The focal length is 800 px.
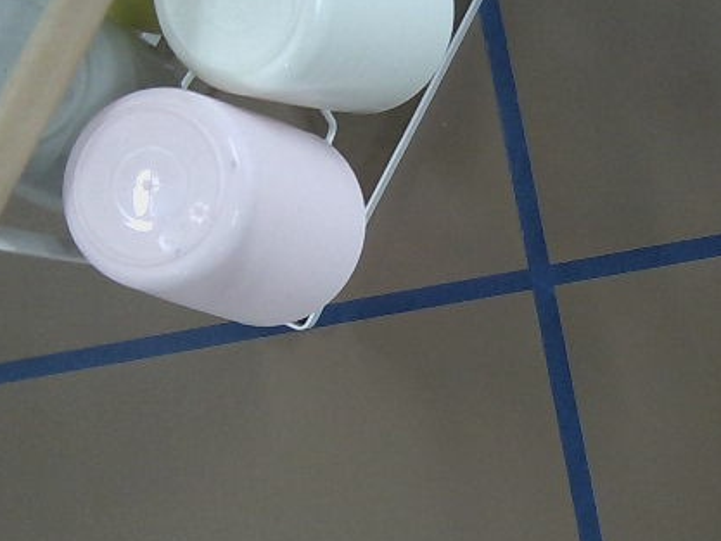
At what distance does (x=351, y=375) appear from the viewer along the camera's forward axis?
1.240 ft

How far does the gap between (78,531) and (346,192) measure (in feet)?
0.751

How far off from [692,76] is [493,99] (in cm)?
9.2

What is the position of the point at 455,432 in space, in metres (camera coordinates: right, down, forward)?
(0.044, 0.075, 0.369)

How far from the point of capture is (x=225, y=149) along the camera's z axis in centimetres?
22.4

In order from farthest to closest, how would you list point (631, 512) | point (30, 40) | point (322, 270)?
point (631, 512) → point (322, 270) → point (30, 40)

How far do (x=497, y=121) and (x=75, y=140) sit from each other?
197mm

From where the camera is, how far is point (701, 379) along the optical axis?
35.3 cm

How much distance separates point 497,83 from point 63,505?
0.287 m

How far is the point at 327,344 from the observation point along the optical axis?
381 millimetres

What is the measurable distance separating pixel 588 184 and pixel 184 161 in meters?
0.208

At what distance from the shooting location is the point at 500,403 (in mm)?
367

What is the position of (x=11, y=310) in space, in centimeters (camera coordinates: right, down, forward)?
(-16.8, 1.9, 40.6)

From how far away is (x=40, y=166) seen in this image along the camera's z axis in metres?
0.251

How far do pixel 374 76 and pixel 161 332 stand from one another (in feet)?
0.621

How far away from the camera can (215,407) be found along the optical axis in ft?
1.271

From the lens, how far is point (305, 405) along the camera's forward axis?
0.381m

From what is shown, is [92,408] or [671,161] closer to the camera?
[671,161]

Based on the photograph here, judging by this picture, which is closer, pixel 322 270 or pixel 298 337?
pixel 322 270

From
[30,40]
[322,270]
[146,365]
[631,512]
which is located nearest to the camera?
[30,40]

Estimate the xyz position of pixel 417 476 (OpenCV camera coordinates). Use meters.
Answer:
(0.026, 0.095, 0.371)

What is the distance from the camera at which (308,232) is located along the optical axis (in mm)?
254

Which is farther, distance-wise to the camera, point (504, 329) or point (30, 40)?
point (504, 329)
